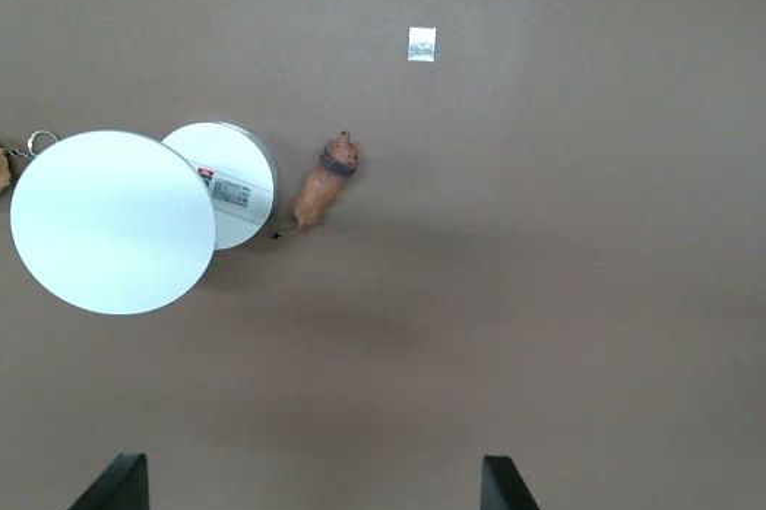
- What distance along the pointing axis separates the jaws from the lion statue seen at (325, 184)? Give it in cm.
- 34.6 cm ahead.
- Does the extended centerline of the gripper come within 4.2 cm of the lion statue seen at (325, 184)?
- no
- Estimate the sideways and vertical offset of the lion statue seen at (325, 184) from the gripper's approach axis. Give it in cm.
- It's 1.4 cm left and 9.4 cm up.
